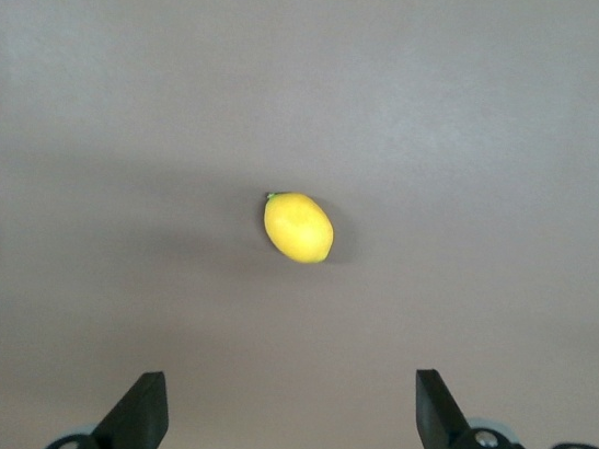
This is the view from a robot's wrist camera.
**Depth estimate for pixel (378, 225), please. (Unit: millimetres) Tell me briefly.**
472 millimetres or so.

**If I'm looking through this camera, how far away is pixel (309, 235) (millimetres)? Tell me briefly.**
Looks like 430 millimetres.

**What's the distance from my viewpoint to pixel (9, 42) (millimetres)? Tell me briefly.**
Roughly 471 millimetres from the viewpoint.

